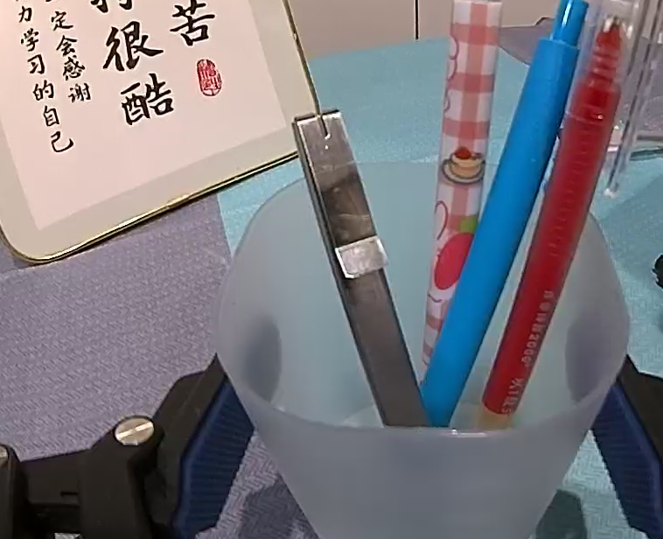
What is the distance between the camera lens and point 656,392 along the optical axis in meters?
0.086

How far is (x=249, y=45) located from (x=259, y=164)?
0.218 ft

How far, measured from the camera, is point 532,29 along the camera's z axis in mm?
439

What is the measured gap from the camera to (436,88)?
0.357 metres

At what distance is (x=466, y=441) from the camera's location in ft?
0.240

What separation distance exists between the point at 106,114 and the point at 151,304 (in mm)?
102

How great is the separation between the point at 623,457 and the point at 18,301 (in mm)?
257

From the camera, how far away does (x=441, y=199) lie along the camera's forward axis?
0.111 m

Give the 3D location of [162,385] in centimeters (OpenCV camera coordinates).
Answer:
(-6.5, 4.5, 19.5)

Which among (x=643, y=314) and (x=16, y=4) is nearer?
(x=643, y=314)

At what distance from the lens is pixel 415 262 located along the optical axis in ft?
0.466

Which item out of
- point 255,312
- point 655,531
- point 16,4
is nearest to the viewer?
point 655,531

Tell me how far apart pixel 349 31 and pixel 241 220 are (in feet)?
1.332

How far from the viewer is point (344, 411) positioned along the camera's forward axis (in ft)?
0.538

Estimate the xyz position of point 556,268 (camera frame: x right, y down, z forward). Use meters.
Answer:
(0.040, 0.000, 0.090)

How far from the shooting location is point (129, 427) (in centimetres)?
8.9

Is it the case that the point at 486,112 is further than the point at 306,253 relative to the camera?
No
